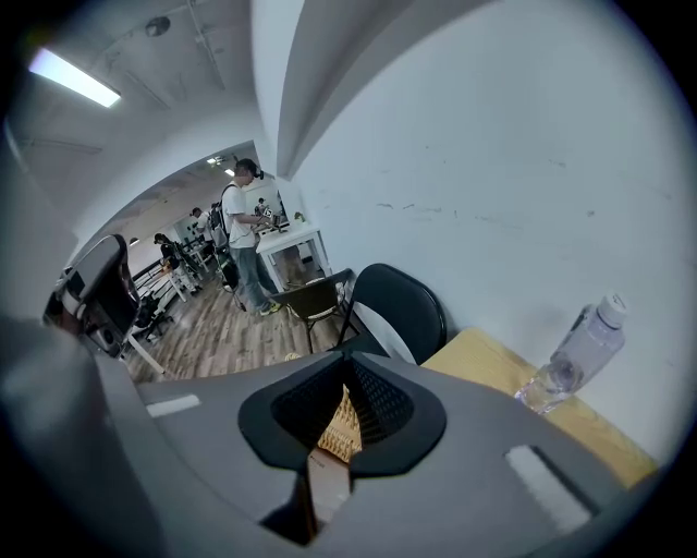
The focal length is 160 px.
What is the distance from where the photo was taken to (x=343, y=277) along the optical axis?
93.0 cm

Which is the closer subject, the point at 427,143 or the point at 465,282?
the point at 427,143

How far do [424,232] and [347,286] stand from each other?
954mm

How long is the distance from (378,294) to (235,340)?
5.427ft

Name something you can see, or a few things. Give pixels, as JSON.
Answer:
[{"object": "wicker strip", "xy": [339, 422]}]

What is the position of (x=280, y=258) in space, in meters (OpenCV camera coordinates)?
(-1.360, -0.287, 3.052)

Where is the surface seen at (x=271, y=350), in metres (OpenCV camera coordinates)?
(-0.679, 0.666, 1.266)

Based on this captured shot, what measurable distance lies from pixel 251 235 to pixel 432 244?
155.6 cm

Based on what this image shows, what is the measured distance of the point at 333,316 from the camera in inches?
58.57

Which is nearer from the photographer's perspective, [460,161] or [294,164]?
[460,161]

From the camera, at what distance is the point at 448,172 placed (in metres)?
0.248

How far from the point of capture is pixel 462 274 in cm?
31.0

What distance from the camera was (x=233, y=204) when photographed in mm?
1202

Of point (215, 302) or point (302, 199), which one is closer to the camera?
point (302, 199)

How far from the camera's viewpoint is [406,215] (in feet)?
1.317

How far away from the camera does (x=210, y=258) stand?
4377 millimetres

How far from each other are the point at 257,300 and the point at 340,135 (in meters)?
1.684

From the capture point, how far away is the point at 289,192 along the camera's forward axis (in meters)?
2.126
